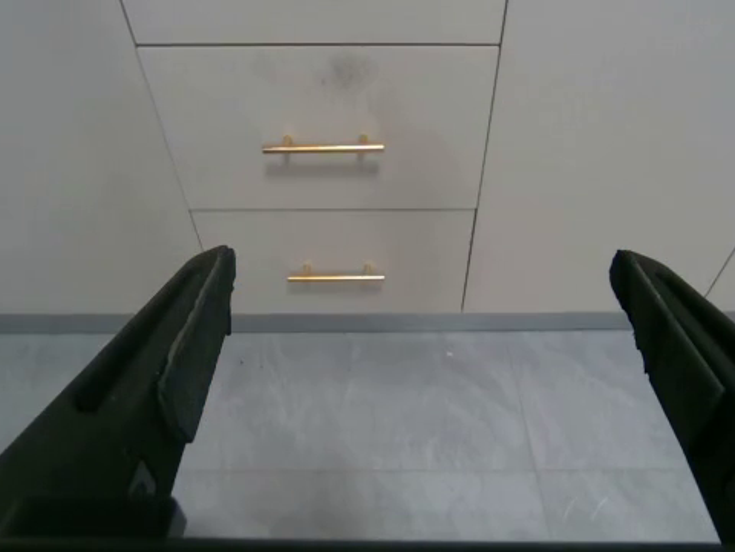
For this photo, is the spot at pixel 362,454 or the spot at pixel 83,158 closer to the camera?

the spot at pixel 83,158

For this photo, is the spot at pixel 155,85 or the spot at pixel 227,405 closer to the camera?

the spot at pixel 155,85

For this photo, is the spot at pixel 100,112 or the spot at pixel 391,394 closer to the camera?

the spot at pixel 100,112

